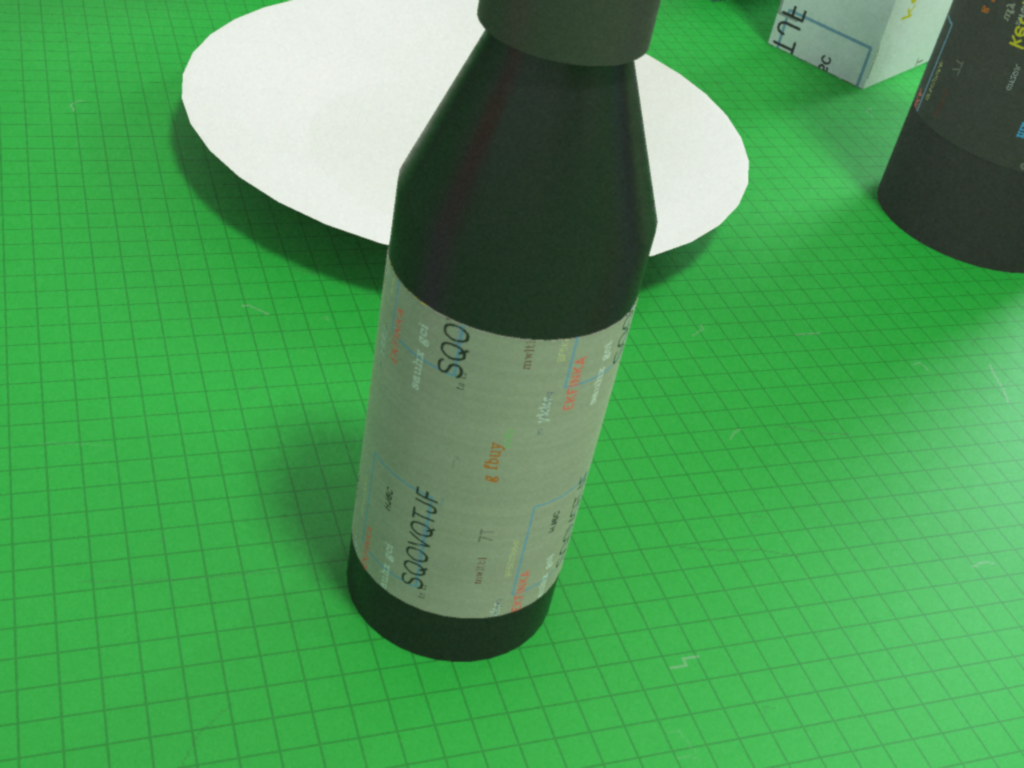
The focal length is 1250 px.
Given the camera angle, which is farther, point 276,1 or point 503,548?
point 276,1

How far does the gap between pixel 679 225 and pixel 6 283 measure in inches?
8.21

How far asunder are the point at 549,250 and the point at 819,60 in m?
0.417

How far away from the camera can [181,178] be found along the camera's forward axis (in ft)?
1.366

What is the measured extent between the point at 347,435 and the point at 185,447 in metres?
0.042

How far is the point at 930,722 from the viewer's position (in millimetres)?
288

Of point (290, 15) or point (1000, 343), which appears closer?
point (1000, 343)

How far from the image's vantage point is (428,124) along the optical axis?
22.4 cm

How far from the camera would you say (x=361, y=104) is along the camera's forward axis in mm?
471

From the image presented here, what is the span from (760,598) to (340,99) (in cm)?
26.0

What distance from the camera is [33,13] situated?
492 mm

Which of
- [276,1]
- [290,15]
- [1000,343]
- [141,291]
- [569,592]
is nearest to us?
[569,592]

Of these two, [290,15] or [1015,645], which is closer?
[1015,645]

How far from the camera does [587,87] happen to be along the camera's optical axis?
206mm

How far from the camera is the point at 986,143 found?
439 millimetres

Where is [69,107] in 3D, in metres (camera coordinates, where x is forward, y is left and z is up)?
(0.440, 0.156, 0.097)

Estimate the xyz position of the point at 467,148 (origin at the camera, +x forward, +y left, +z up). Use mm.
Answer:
(212, 8, 40)

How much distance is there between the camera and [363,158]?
439 millimetres

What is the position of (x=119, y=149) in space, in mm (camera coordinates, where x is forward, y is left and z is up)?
(424, 133, 80)

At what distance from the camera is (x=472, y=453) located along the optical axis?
0.240 meters

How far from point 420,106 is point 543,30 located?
0.287m

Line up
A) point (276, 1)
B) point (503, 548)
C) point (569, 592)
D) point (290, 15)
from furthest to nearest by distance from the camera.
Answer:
1. point (276, 1)
2. point (290, 15)
3. point (569, 592)
4. point (503, 548)

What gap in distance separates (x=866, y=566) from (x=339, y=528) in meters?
0.137
